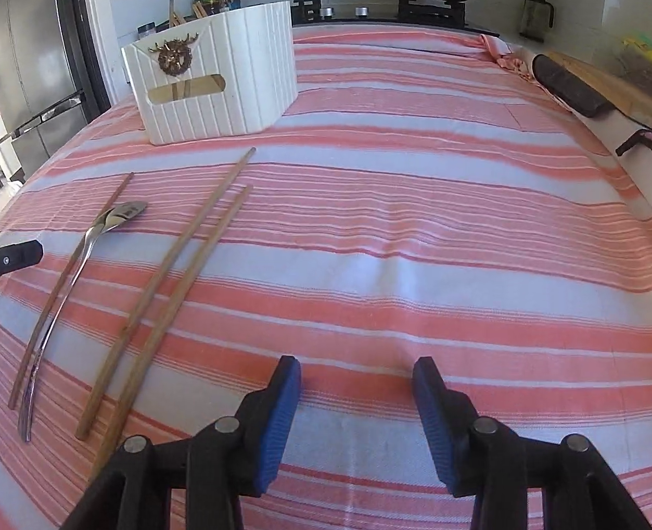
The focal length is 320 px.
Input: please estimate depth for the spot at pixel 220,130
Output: roughly 28.0 centimetres
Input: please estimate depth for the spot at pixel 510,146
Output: roughly 23.3 centimetres
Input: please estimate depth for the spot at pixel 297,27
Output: roughly 55.3 centimetres
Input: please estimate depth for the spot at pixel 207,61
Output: roughly 22.5 centimetres
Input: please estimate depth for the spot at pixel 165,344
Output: roughly 13.8 centimetres
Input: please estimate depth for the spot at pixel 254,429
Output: roughly 7.2 centimetres
